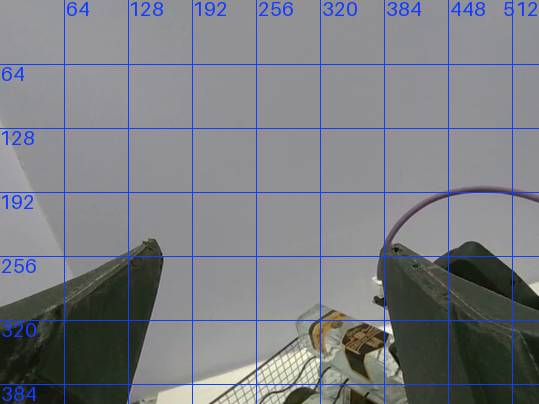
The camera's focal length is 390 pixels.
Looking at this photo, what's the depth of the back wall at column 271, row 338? 32.7 inches
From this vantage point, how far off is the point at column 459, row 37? 27.6 inches
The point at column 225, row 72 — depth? 26.8 inches
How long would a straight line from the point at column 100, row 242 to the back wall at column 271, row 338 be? 15.5 inches
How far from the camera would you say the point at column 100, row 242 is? 29.2 inches
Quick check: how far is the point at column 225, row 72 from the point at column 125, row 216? 12.5 inches
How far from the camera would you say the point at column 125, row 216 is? 28.9 inches
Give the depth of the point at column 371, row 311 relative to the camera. 32.9 inches
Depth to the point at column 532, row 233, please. 32.6 inches
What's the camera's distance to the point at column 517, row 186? 31.3 inches
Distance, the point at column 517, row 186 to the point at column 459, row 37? 13.1 inches
